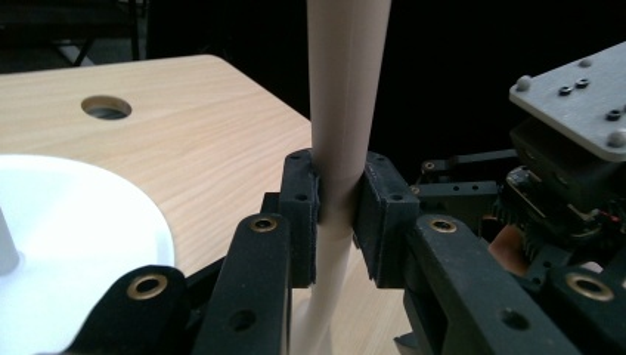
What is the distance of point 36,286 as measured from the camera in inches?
8.03

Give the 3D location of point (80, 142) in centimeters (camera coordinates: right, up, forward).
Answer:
(-23.0, 3.5, 31.5)

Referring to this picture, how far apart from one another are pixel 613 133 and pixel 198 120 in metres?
0.40

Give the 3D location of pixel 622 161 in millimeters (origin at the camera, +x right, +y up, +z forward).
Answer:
(125, 6, 128)

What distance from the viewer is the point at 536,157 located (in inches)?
6.16

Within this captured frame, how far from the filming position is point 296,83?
1.50 m

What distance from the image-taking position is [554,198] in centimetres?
16.2

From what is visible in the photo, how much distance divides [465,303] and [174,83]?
490 mm

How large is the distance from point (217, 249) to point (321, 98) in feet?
0.79

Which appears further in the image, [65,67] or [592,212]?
[65,67]

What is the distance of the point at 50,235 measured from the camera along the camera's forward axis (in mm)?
229

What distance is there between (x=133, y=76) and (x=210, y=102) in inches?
4.14

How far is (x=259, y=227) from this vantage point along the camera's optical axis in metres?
0.08

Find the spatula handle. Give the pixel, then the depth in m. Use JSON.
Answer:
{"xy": [347, 96], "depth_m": 0.077}

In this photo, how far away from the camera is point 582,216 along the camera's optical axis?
151mm

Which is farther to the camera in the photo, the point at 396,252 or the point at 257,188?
the point at 257,188

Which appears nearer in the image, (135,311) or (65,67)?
(135,311)

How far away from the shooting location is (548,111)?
0.467 feet
